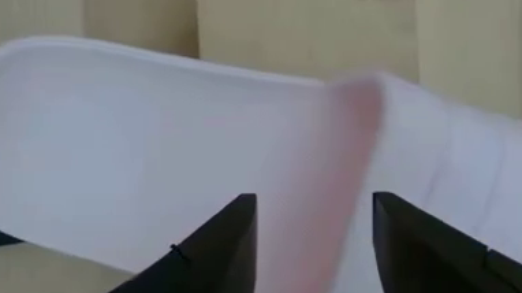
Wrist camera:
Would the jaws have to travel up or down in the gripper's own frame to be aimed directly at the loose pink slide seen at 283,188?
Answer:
In the gripper frame, pointing straight at the loose pink slide seen at 283,188 requires the gripper to move down.
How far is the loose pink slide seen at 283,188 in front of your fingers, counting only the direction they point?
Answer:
To be level with the loose pink slide seen at 283,188, the gripper must still advance 2.1 inches.
